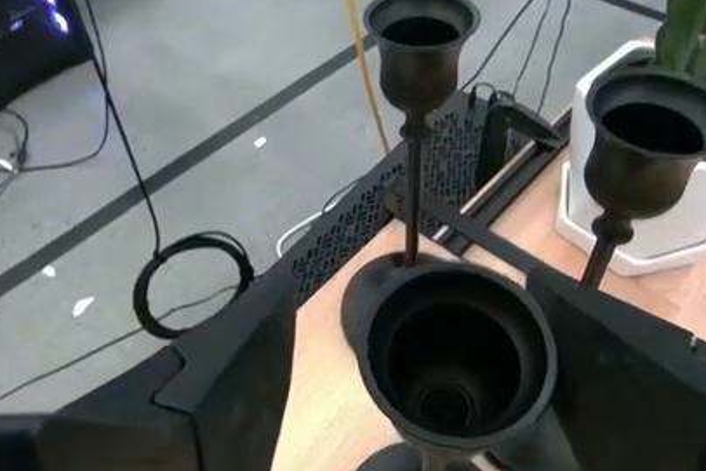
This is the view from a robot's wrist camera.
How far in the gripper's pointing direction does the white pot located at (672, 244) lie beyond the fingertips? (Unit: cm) 29.3 centimetres
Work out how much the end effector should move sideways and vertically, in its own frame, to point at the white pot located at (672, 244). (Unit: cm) right by 23.2 centimetres, down by 12.8 centimetres
